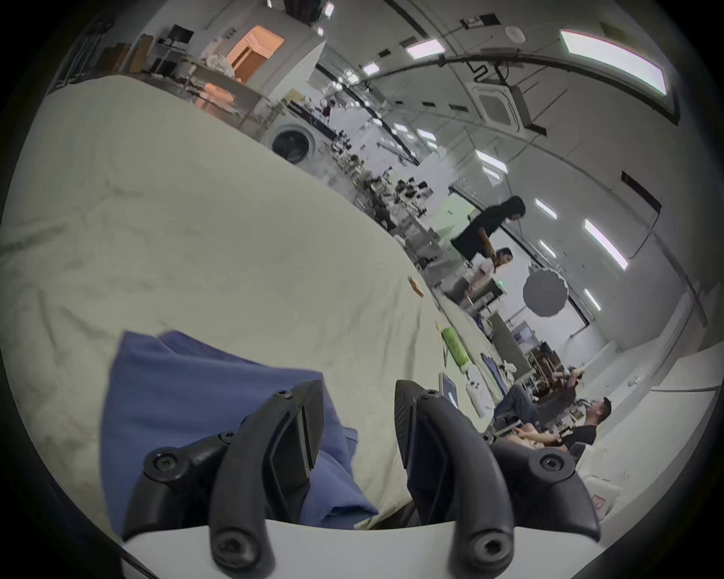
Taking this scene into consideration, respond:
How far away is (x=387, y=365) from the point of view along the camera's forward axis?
0.39 metres

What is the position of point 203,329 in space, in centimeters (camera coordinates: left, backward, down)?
(16.9, -18.4, 4.2)

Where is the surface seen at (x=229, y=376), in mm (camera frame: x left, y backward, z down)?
(129, -171, 84)

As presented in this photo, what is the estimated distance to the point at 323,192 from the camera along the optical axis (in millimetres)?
877

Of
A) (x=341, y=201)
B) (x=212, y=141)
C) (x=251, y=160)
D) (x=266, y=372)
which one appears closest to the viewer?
(x=266, y=372)

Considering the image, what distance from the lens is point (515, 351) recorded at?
2.61 metres

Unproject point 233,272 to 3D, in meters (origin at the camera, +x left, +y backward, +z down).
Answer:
(0.180, -0.261, -0.024)

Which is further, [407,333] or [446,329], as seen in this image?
[446,329]

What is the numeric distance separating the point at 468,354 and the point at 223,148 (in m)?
1.79

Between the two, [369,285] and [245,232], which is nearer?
[245,232]

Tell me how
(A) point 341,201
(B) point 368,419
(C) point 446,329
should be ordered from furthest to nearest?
(A) point 341,201 > (C) point 446,329 > (B) point 368,419

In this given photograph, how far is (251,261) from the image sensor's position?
0.993ft

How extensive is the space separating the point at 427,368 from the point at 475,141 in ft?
28.07

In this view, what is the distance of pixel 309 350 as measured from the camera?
282mm

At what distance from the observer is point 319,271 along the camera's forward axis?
0.43 m

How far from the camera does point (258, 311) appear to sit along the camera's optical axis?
257 mm

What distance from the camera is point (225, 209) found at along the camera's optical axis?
1.055ft

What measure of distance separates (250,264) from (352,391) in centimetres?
24.3

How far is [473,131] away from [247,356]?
8678 millimetres

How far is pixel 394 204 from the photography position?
16.576 ft

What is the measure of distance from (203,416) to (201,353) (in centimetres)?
6.4

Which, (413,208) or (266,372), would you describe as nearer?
(266,372)

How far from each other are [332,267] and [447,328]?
53.3 cm
